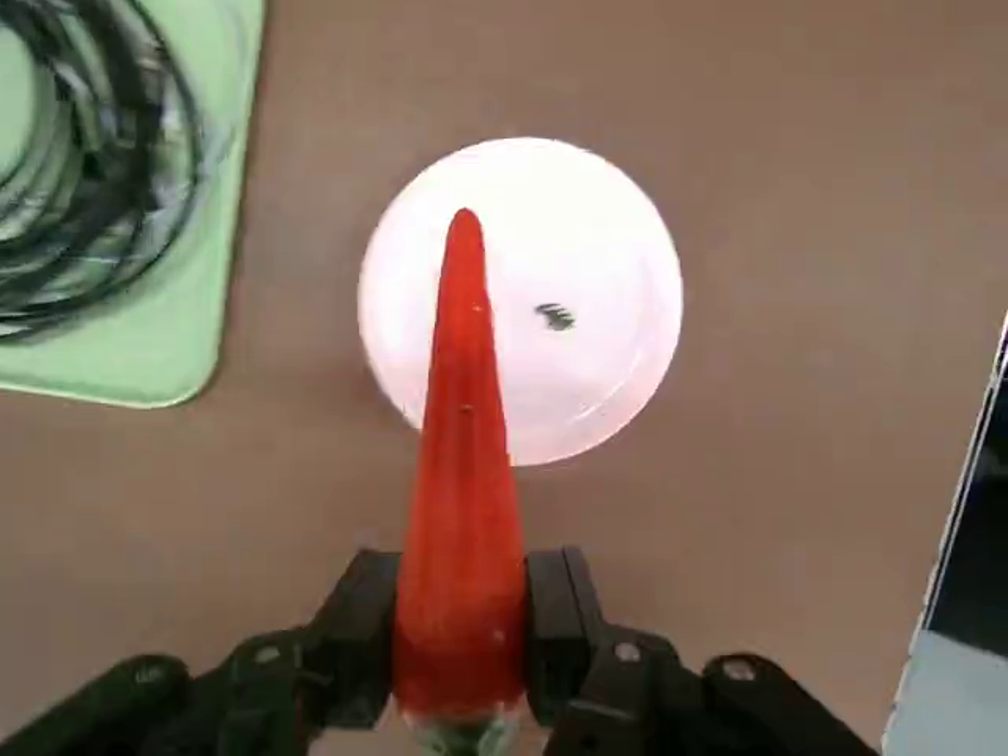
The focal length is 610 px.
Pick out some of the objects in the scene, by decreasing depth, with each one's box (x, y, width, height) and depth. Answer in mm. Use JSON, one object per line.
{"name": "white plate", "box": [359, 139, 323, 326], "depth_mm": 355}
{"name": "green tray", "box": [0, 0, 266, 408], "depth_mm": 331}
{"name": "black coiled cable", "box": [0, 0, 203, 342], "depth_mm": 302}

